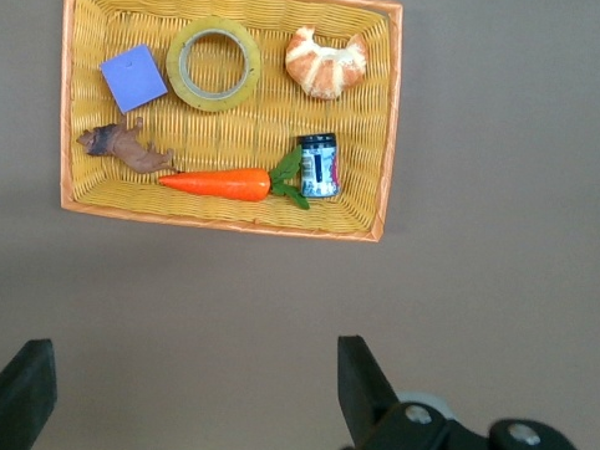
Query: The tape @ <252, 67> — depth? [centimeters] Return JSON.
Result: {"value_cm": 58.7}
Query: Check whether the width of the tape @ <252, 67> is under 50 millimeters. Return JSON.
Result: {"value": false}
